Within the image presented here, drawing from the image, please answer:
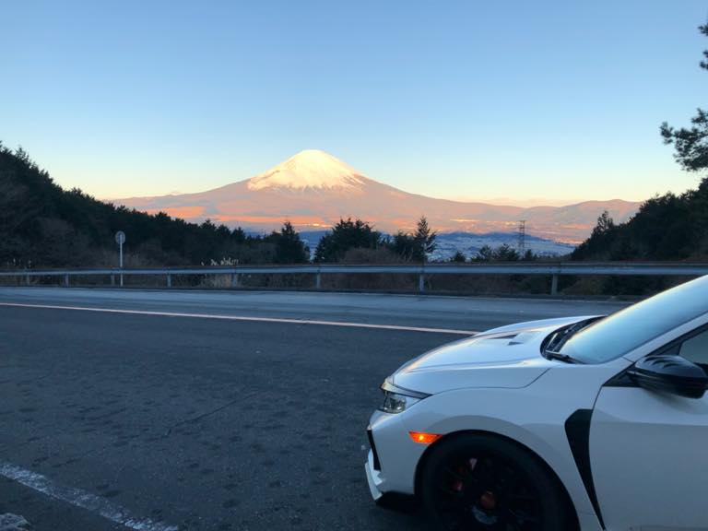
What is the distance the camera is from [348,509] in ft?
10.8

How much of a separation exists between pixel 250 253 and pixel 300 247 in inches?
292

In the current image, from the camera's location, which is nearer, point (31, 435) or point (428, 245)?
point (31, 435)

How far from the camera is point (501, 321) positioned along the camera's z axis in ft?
31.6

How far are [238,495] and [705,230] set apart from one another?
3163 centimetres

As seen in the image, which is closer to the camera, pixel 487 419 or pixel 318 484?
pixel 487 419

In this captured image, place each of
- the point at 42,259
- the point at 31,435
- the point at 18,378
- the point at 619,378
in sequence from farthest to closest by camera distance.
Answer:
the point at 42,259
the point at 18,378
the point at 31,435
the point at 619,378

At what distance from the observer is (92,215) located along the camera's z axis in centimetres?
5875

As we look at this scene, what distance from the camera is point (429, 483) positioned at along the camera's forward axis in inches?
110

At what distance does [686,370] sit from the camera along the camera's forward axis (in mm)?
2217

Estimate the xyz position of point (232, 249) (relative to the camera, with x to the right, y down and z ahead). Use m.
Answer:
(-13.79, -1.83, 63.62)

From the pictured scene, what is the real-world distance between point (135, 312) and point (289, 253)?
50608 millimetres

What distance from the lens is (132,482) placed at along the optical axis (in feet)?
12.3

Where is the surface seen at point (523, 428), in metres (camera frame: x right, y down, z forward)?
(0.76, 0.73, 2.50)

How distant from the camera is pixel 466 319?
397 inches

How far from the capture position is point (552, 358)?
2814mm

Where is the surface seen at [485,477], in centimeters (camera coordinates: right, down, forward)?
(62, 100, 265)

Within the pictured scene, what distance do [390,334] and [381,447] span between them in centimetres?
573

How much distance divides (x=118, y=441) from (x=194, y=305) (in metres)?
9.60

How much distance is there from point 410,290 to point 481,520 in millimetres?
12966

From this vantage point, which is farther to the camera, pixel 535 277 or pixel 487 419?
pixel 535 277

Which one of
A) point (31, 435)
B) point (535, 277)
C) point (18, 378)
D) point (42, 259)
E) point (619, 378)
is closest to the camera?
point (619, 378)

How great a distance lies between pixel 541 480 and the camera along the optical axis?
8.16 feet
